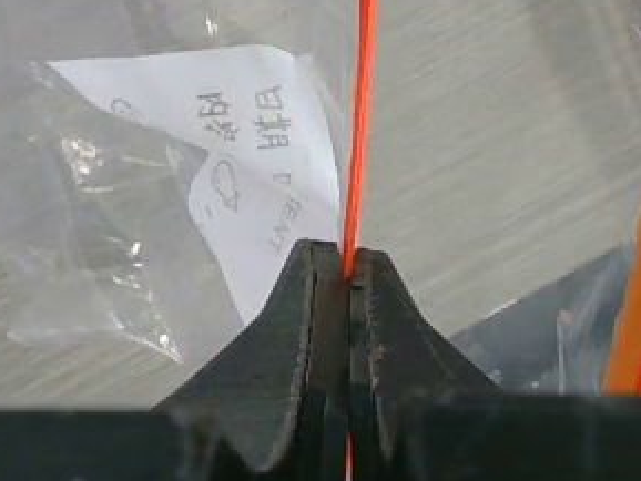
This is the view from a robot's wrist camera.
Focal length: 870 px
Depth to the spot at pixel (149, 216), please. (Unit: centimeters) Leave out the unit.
36.0
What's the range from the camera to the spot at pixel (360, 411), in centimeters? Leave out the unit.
8.4
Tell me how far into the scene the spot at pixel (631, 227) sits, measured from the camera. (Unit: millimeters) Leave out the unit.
395
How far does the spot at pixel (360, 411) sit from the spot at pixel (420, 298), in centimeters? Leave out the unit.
31.1
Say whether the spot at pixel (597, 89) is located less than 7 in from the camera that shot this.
No.
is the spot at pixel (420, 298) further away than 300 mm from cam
Yes.
